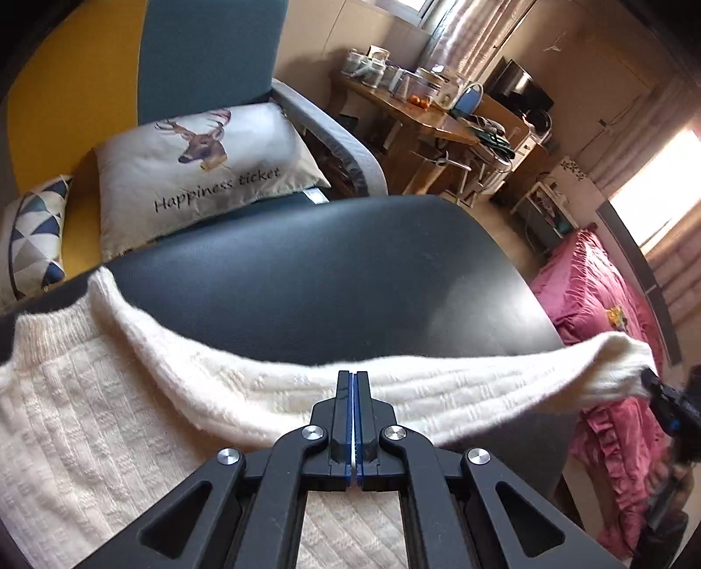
**Question:** So how far is the point at x=481, y=98 from the point at x=535, y=342 (cm)? Digits only.
**Answer:** 183.5

**Question:** Depth of the point at x=481, y=98 from the viewer (cm)? Digits only.
**Answer:** 126.6

**Question:** How far does the point at x=253, y=310 sit from the point at x=286, y=224 (cm)? Digits only.
**Answer:** 12.3

**Question:** How much distance separates the camera from the point at x=535, y=342 (cm)? Digits only.
**Answer:** 38.1

